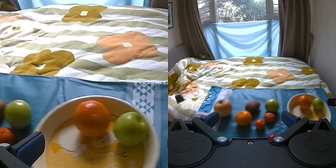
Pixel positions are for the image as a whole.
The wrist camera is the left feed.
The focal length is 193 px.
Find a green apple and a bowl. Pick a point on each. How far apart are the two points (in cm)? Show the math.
Green apple: pixel (131, 128), depth ≈ 28.9 cm
Bowl: pixel (149, 162), depth ≈ 26.4 cm
Difference in the image plane ≈ 5.5 cm
Depth difference = 28.9 − 26.4 = 2.5 cm
Total distance = √(difference in the image plane² + depth difference²) = √(5.5² + 2.5²) = 6.0 cm
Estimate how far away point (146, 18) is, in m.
1.101
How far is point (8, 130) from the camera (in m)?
0.317
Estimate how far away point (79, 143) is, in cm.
32.2
